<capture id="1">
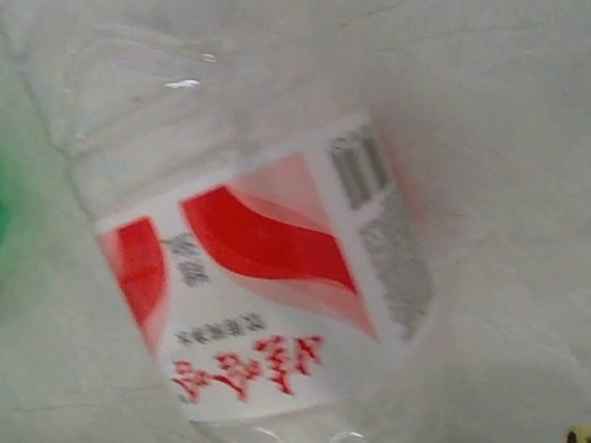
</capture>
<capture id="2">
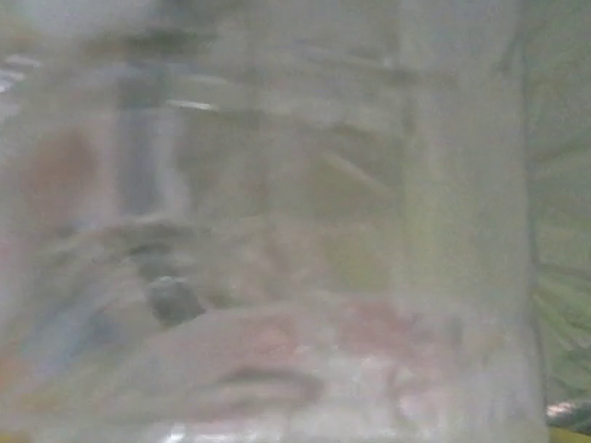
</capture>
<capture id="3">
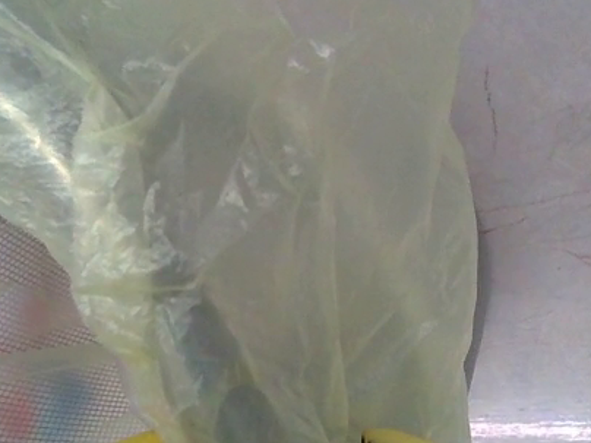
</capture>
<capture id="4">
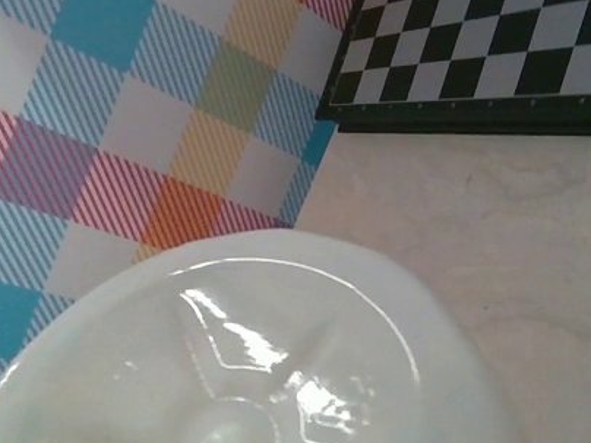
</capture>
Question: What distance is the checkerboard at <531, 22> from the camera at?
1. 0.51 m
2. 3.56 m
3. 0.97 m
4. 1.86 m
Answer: 1. 0.51 m

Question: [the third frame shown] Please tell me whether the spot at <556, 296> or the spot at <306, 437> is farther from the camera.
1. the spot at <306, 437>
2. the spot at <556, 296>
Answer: 2. the spot at <556, 296>

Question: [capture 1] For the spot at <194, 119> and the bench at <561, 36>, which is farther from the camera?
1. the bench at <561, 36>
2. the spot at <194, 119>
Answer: 1. the bench at <561, 36>

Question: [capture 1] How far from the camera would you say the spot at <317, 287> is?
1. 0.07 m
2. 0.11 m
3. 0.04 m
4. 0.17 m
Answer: 2. 0.11 m

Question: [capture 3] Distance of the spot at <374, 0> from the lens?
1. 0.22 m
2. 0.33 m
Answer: 2. 0.33 m

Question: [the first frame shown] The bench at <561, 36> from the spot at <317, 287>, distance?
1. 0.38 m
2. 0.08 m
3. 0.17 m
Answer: 2. 0.08 m

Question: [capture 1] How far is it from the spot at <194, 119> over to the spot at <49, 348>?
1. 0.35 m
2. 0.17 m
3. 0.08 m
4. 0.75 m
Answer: 2. 0.17 m

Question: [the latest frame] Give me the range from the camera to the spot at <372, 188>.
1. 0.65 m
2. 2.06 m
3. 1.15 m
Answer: 1. 0.65 m

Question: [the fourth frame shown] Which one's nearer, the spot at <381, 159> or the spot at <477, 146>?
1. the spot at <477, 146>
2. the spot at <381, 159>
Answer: 1. the spot at <477, 146>

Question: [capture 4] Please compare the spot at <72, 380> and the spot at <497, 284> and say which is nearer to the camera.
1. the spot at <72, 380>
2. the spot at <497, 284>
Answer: 1. the spot at <72, 380>

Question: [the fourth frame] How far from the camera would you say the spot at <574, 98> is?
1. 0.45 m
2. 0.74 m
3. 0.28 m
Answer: 1. 0.45 m

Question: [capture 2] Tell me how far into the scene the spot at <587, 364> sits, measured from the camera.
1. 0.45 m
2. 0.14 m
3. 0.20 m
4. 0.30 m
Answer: 3. 0.20 m

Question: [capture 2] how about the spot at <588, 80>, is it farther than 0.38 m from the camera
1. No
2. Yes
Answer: 1. No

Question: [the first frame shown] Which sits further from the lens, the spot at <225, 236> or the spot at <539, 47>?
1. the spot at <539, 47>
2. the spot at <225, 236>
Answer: 1. the spot at <539, 47>

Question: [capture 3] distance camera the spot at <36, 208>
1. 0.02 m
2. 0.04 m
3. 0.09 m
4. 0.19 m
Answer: 3. 0.09 m

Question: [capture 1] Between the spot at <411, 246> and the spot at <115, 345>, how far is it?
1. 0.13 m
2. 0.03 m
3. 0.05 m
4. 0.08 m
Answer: 1. 0.13 m

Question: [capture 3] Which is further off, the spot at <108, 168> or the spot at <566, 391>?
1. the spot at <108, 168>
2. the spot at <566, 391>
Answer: 2. the spot at <566, 391>

